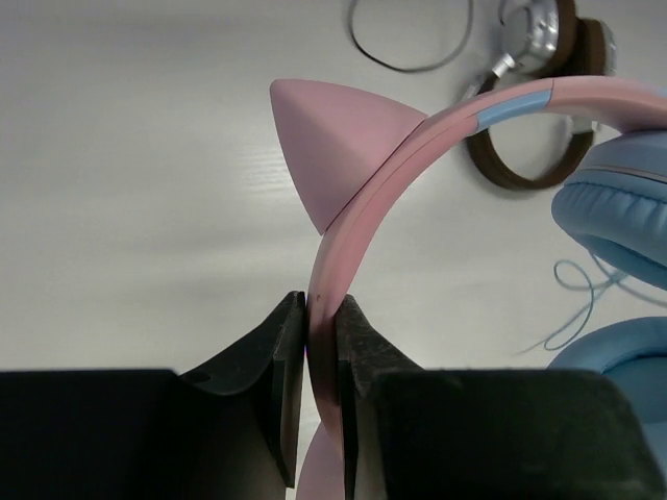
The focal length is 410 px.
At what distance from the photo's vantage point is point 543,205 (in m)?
0.472

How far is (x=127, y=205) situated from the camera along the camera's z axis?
34.0 centimetres

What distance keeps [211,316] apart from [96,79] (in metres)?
0.219

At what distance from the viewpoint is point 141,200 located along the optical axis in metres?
0.343

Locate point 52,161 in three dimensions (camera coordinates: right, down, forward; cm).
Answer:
(-22.8, -7.5, 32.4)

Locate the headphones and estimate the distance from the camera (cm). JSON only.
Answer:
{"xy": [361, 204], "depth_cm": 11.4}

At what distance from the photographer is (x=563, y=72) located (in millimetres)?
436

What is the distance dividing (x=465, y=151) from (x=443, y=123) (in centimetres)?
35.4

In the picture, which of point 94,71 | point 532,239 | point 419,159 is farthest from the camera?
point 532,239

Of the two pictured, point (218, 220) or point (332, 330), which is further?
point (218, 220)

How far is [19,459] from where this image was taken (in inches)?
1.17

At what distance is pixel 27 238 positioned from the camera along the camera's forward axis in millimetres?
318

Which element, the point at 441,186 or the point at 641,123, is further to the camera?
the point at 441,186

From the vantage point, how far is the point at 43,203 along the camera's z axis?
12.66 inches

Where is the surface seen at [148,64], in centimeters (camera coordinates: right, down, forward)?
(-16.1, -16.4, 34.6)

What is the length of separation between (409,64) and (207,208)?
9.97 inches

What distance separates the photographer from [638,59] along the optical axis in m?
0.518

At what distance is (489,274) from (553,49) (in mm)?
236
